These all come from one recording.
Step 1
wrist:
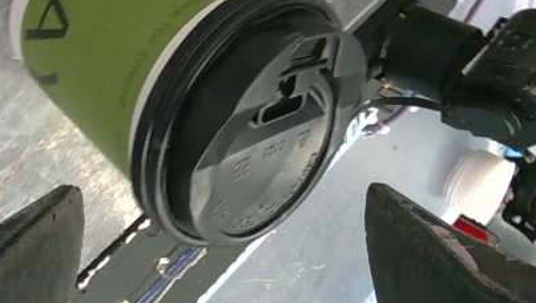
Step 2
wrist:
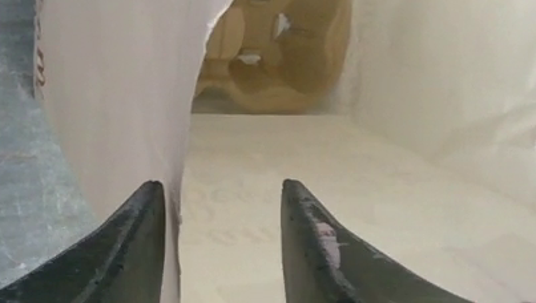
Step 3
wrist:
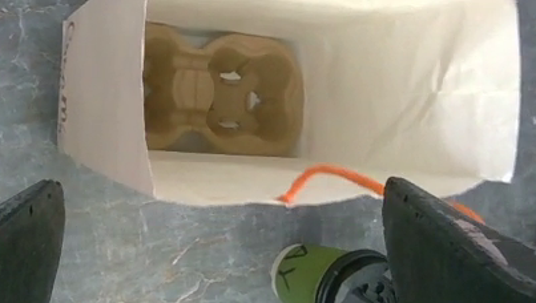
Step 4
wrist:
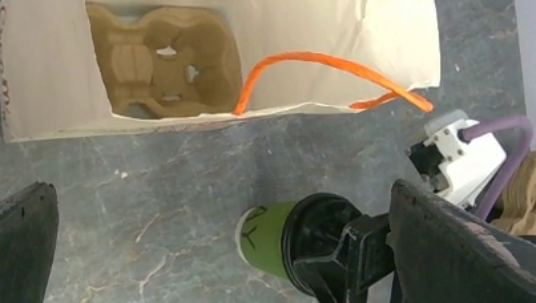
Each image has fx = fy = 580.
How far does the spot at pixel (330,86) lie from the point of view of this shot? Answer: I'd say 42.2 centimetres.
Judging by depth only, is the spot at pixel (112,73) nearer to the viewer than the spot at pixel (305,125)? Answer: yes
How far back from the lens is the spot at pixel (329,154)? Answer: Its depth is about 65.8 centimetres.
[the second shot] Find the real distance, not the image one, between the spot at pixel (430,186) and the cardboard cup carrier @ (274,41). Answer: It comes to 15.9 centimetres.
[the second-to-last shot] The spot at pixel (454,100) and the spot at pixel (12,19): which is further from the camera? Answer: The spot at pixel (12,19) is the farther one.
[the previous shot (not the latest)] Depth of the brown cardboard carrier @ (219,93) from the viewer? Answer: Somewhere near 52.7 centimetres.
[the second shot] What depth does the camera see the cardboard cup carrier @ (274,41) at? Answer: Approximately 40.7 centimetres.
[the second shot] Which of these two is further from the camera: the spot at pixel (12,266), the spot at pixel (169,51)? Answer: The spot at pixel (12,266) is the farther one.
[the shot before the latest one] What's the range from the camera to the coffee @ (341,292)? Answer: Maybe 47.2 centimetres.
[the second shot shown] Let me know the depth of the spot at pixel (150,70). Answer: Somewhere near 15.8 centimetres.
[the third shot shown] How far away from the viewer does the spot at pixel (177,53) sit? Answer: Its depth is about 47.4 centimetres.
